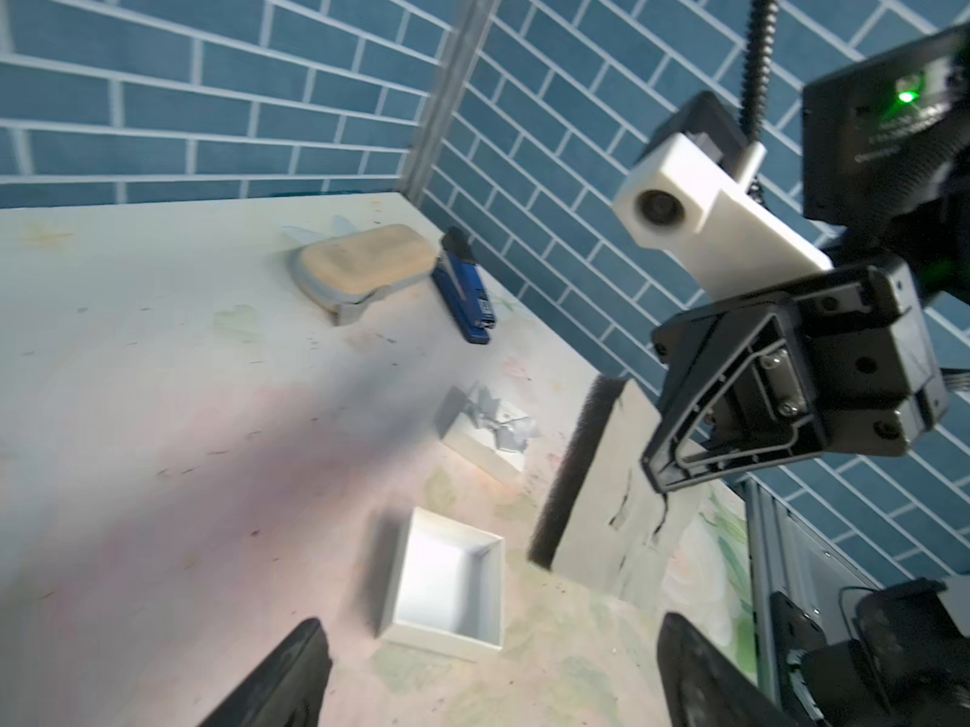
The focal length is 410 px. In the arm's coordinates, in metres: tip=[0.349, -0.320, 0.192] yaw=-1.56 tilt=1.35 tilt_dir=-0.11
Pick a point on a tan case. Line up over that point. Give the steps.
Tan case: pixel (362, 265)
Spot straight below the gripper: below the image
Gap right in the image ≈ -0.073 m
Gap up in the image ≈ 0.341 m
Image right, in the arm's axes = (cos(yaw), sin(yaw)) = (cos(-1.56), sin(-1.56)) = (0.011, -1.000)
Image up, in the arm's axes = (-sin(yaw), cos(yaw)) = (1.000, 0.011)
Move = gap right · image right + gap up · image up = -0.073 · (0.011, -1.000) + 0.341 · (1.000, 0.011) = (0.340, 0.077) m
Target = tip + move = (0.349, -0.320) + (0.340, 0.077) = (0.689, -0.243) m
Distance to move = √(0.340² + 0.077²) = 0.349 m
Lined up before moving (within 0.02 m)? 0.349 ≥ 0.02, so no
